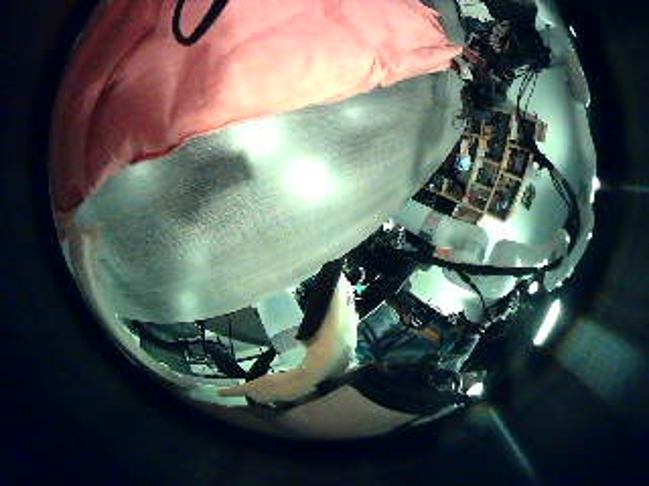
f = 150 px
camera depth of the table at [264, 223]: 5.8 inches
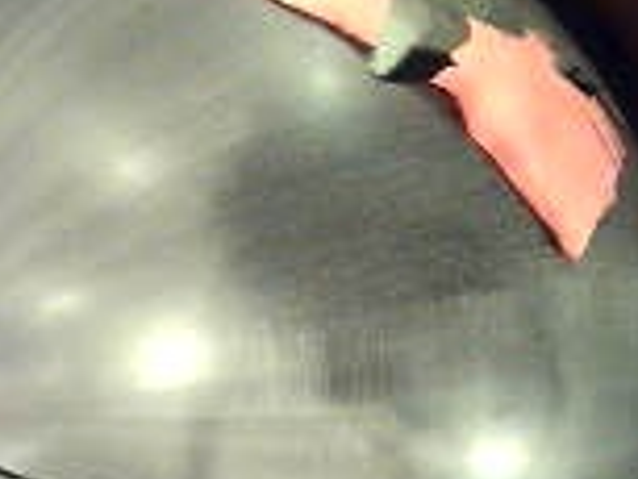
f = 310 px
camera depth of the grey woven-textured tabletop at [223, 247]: 8.0 inches
